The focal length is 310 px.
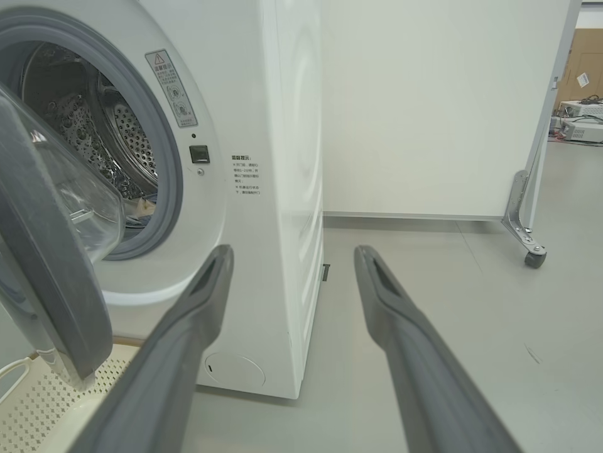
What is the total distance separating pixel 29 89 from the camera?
447 millimetres

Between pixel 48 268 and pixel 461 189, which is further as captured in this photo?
pixel 461 189

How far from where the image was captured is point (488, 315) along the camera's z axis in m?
0.75

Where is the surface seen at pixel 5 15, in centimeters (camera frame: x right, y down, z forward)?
(-33.4, -24.0, 32.5)

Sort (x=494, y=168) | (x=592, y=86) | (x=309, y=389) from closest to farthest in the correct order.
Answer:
(x=309, y=389), (x=494, y=168), (x=592, y=86)

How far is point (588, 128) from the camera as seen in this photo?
7.453ft

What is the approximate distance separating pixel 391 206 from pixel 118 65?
2.999 feet

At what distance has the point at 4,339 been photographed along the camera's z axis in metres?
0.72

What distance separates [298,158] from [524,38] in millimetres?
793

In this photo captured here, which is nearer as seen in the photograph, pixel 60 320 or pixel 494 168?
pixel 60 320

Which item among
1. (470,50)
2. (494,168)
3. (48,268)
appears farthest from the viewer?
(494,168)

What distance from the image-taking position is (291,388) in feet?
1.72

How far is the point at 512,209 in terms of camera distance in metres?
1.03

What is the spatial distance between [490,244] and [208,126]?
1030mm

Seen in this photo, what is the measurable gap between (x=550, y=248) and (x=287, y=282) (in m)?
1.01

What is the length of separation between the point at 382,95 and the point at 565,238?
783 mm

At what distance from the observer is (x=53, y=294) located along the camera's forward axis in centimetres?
19.3

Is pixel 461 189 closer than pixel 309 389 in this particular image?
No

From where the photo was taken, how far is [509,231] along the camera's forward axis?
3.341 feet

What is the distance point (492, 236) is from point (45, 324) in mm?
1230

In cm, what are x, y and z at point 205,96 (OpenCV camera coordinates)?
(-9.8, -13.2, 31.7)

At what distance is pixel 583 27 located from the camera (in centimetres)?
267.0

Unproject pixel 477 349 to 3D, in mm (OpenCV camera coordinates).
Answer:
(380, 266, 661)
